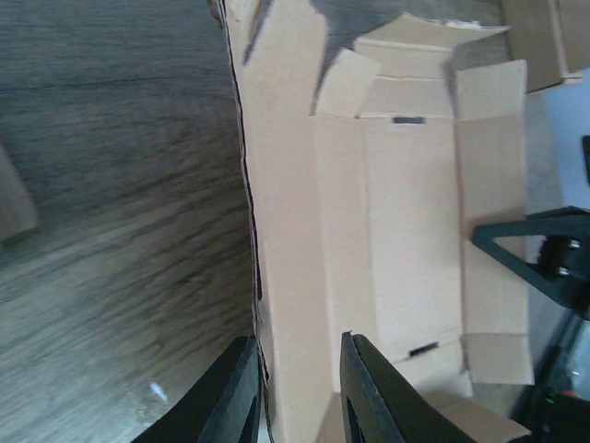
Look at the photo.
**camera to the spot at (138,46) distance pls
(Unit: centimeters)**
Somewhere near 17.2 centimeters.

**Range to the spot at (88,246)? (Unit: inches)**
The camera is 6.0 inches from the spot at (88,246).

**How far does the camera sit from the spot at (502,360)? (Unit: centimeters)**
The camera is 29.8 centimeters from the spot at (502,360).

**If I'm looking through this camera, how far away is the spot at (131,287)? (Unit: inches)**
6.4 inches from the camera.

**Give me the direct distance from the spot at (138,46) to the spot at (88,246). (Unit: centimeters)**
Somewhere around 9.8 centimeters.

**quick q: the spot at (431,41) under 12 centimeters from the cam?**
No.

